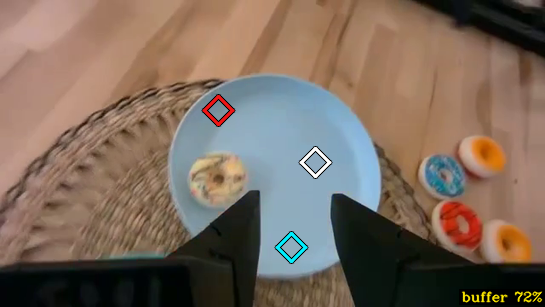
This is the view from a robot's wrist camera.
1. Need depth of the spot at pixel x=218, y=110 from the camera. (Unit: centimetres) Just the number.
25.8
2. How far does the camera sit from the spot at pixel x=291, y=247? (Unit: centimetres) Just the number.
23.4
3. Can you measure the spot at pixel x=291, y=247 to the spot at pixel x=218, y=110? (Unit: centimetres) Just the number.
14.0
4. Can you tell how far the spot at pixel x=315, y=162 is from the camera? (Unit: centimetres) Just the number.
27.2
